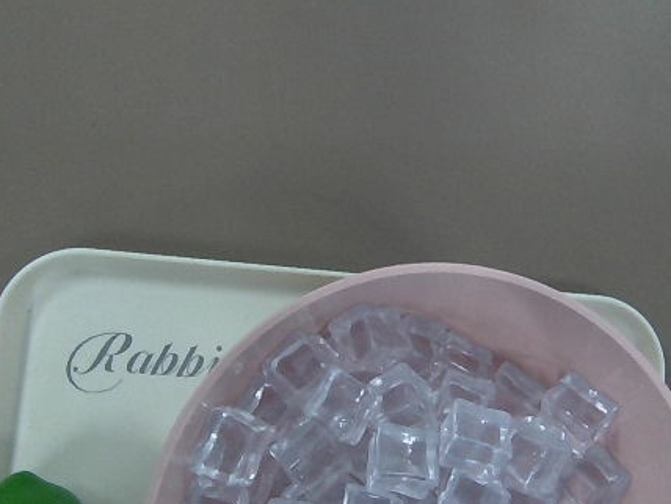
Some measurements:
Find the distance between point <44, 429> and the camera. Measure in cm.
about 33.2 cm
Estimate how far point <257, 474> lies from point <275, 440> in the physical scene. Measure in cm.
about 1.4 cm
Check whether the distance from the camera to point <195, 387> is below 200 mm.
no
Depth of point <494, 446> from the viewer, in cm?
about 27.9 cm
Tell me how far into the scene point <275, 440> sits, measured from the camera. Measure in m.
about 0.275 m
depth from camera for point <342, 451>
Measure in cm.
about 27.9 cm
